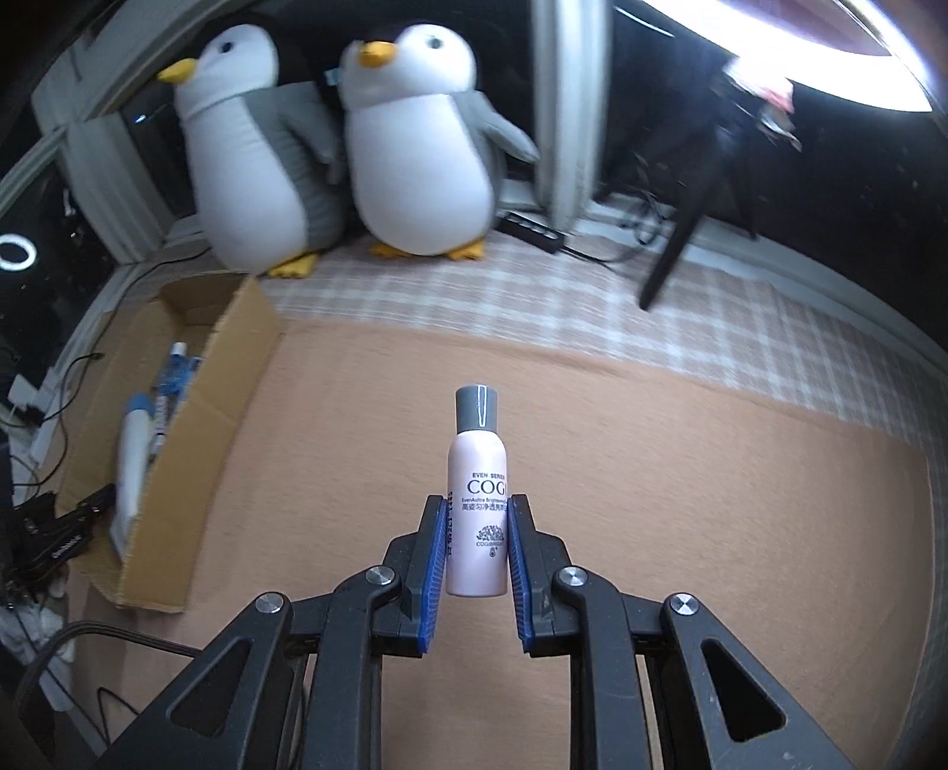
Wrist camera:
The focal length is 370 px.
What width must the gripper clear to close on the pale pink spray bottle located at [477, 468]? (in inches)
0.8 inches

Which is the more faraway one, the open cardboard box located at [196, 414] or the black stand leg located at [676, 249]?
The black stand leg

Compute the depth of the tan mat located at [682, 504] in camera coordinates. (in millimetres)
190 millimetres

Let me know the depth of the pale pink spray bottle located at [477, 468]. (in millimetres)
116 millimetres

